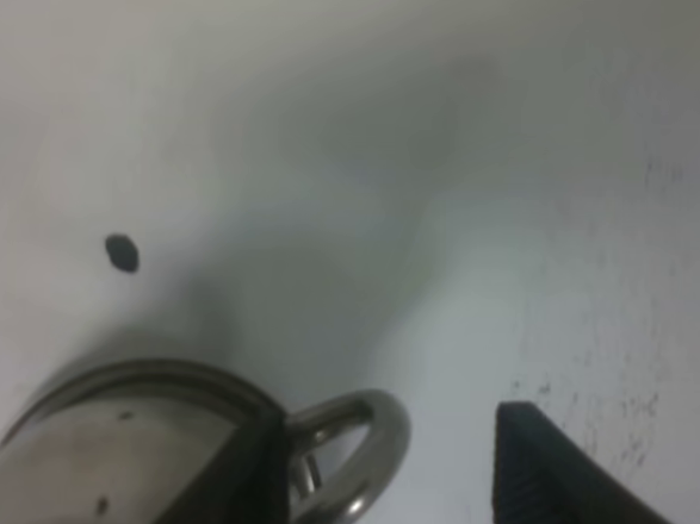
[request] Estimate how far from the lens the point at (227, 373) is.
[reply] 20.4 cm.
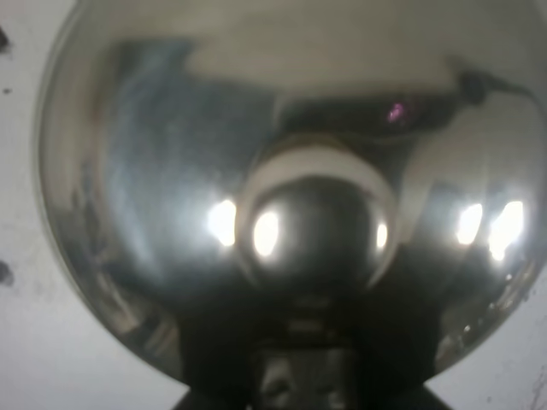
[request] Estimate how far from the lens the point at (83, 40) is.
[reply] 15.7 cm.
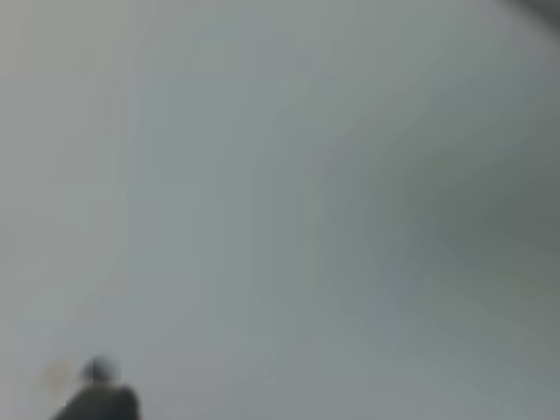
[request] Estimate how far from the lens the point at (417, 16) is.
[reply] 38.0 cm.
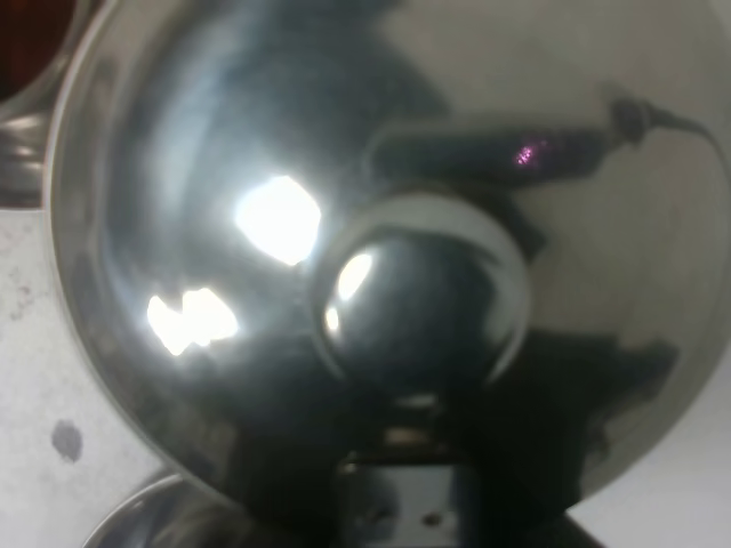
[request] Estimate how far from the lens the point at (671, 518) is.
[reply] 19.3 cm.
